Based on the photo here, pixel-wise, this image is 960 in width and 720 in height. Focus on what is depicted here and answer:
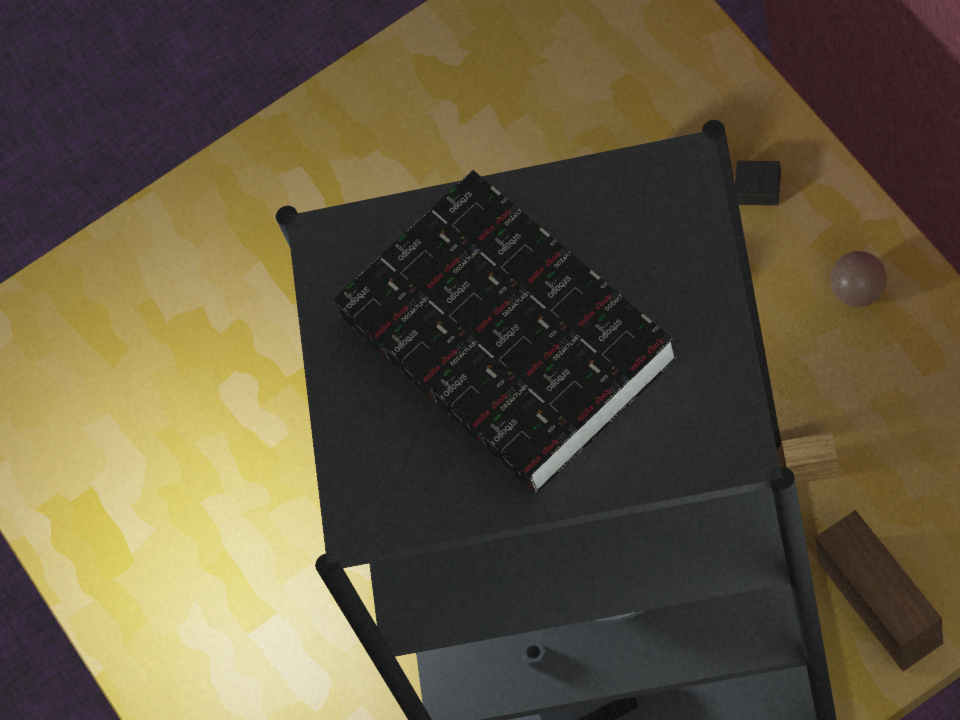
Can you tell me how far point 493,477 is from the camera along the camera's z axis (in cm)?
213.0

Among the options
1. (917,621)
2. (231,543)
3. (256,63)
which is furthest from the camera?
(256,63)

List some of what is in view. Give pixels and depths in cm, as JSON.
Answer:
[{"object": "block", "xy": [879, 590], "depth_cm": 262.0}, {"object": "book", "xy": [506, 330], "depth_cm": 214.2}]

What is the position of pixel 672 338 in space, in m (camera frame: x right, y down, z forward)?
(0.148, -0.016, 2.155)

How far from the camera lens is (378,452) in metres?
2.155

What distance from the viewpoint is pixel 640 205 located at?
2.209 m

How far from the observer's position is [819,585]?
2710 millimetres

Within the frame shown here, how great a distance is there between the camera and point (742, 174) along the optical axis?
288.9 cm

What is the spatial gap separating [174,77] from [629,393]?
6.217 ft

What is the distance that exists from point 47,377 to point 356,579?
418 mm

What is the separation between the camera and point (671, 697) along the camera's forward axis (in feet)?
8.768

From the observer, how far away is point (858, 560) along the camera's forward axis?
263.6 centimetres

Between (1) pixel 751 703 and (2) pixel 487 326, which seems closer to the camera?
(2) pixel 487 326

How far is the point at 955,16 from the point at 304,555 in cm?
88.2

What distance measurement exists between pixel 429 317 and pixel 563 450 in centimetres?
15.2

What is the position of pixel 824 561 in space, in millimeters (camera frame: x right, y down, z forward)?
(329, 193, 2684)

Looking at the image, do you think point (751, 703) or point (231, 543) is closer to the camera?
point (751, 703)

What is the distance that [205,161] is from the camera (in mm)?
3033
